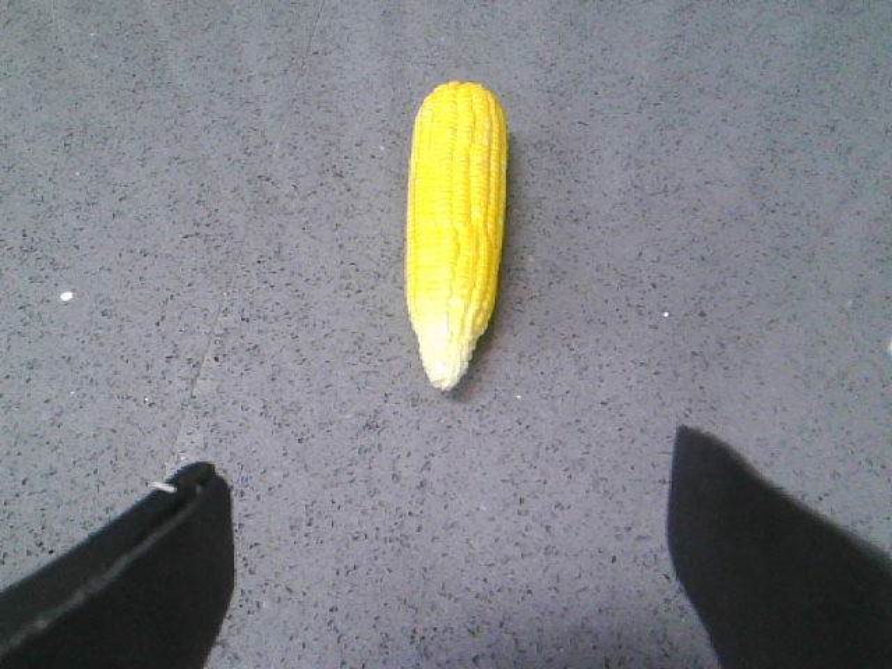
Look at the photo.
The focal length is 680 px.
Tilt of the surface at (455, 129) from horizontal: 4 degrees
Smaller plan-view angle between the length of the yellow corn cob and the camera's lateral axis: 88 degrees
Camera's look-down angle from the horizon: 56 degrees
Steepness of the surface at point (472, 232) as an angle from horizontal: 21 degrees
